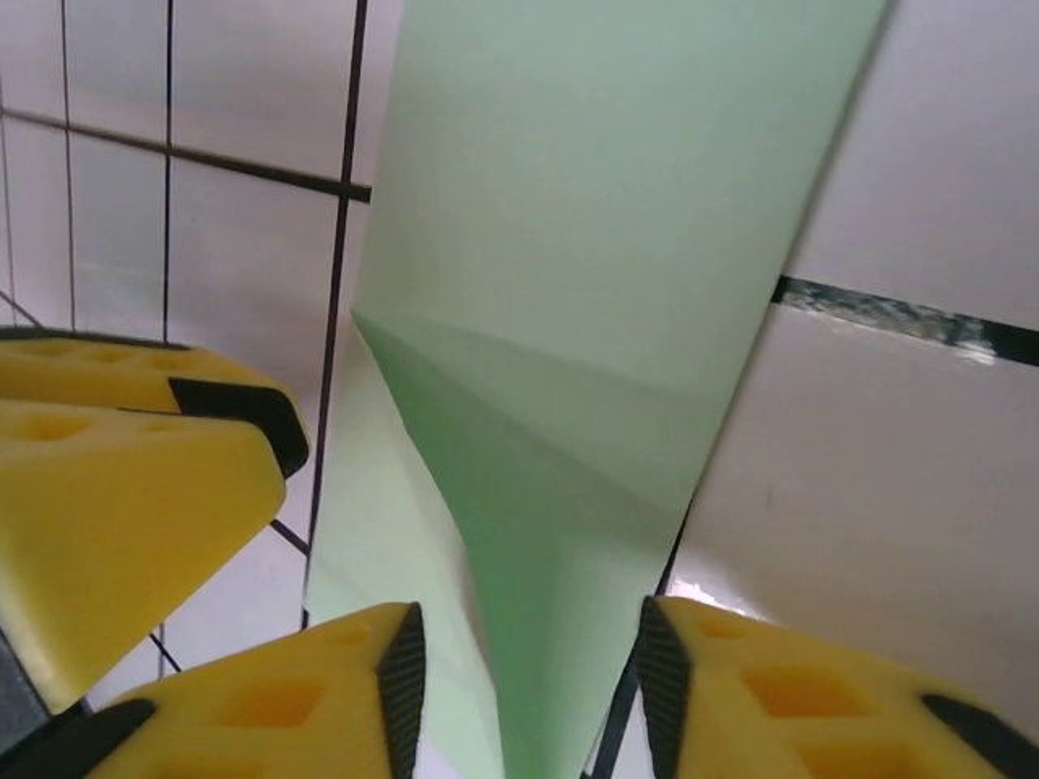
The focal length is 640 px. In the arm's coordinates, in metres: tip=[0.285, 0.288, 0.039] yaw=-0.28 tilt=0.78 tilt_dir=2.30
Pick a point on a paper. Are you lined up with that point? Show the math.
Paper: at (601, 244)
Going straight down, the gripper lands at: (630, 579)
Gap right in the picture ≈ -0.003 m
Gap up in the picture ≈ 0.058 m
Picture right, in the arm's axes = (cos(yaw), sin(yaw)) = (cos(-0.28), sin(-0.28)) = (0.961, -0.276)
Picture up, in the arm's axes = (-sin(yaw), cos(yaw)) = (0.276, 0.961)
Move = gap right × picture right + gap up × picture up = -0.003 × (0.961, -0.276) + 0.058 × (0.276, 0.961) = (0.013, 0.057) m
New position = tip + move = (0.285, 0.288) + (0.013, 0.057) = (0.298, 0.345) m
Length of the move = √(0.013² + 0.057²) = 0.058 m
Lined up (within 0.02 m)? 0.058 ≥ 0.02, so no
